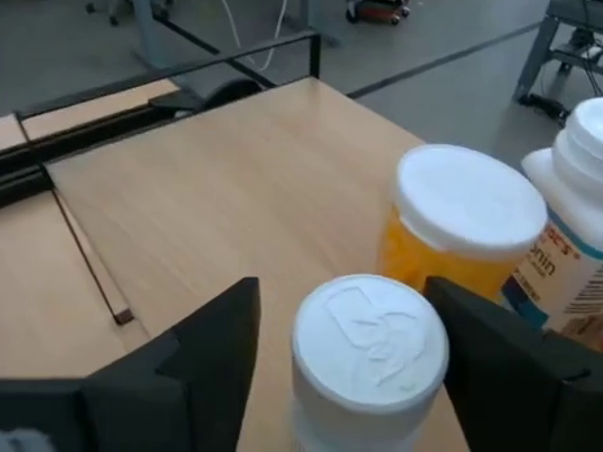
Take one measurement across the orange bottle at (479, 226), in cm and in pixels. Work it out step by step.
Actual size ≈ 4.0 cm
Edge pixels: (392, 208), (536, 239)
Apparent size = √((536 - 392)² + (239 - 208)²) = 147 px
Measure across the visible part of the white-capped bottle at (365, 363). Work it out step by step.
Actual size ≈ 3.1 cm
Edge pixels: (293, 363), (447, 363)
Apparent size = 447 - 293 = 154 px
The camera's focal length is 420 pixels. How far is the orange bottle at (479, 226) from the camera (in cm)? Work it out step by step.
Distance = focal length × actual size / apparent size = 420 × 4.0 / 147 = 11.4 cm
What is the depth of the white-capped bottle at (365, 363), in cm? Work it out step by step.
Distance = focal length × actual size / apparent size = 420 × 3.1 / 154 = 8.5 cm
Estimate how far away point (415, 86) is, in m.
2.439
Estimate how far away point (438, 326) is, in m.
0.089
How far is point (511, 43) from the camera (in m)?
2.941
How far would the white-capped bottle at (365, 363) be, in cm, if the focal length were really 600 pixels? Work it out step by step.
Distance = focal length × actual size / apparent size = 600 × 3.1 / 154 = 12.1 cm
